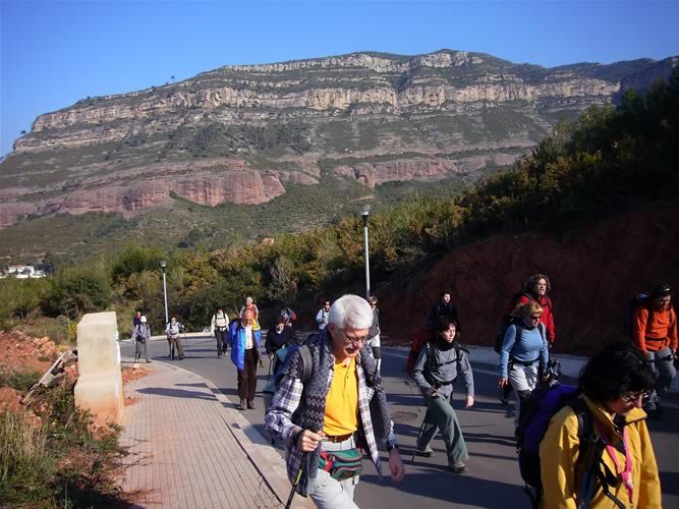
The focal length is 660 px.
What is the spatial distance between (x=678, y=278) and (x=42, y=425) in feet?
46.1

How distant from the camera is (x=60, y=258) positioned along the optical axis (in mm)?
74750

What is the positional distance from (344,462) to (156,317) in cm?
4833

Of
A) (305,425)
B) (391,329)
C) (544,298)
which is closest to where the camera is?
(305,425)

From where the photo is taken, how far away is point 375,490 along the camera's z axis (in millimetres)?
6602

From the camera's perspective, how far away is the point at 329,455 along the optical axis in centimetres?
372

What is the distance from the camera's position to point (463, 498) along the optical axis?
239 inches

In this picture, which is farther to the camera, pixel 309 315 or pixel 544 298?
pixel 309 315

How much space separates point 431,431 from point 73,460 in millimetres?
3926

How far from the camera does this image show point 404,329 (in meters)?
27.1

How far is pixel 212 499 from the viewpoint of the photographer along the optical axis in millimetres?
6305

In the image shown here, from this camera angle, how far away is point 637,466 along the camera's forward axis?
10.2 feet

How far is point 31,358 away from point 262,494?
10.7m

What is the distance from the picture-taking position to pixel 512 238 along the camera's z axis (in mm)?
22547

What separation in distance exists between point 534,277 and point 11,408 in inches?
268

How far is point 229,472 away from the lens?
7180 millimetres

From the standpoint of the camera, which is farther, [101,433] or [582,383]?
[101,433]

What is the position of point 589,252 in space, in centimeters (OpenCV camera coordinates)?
(727, -4, 1909)

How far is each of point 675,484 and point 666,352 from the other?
248 cm

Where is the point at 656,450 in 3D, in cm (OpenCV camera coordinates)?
(343, 212, 712)

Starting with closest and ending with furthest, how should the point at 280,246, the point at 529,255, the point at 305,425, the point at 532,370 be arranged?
the point at 305,425
the point at 532,370
the point at 529,255
the point at 280,246

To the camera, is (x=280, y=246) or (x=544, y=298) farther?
(x=280, y=246)

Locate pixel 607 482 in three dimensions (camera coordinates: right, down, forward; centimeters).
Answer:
(119, 102, 293)
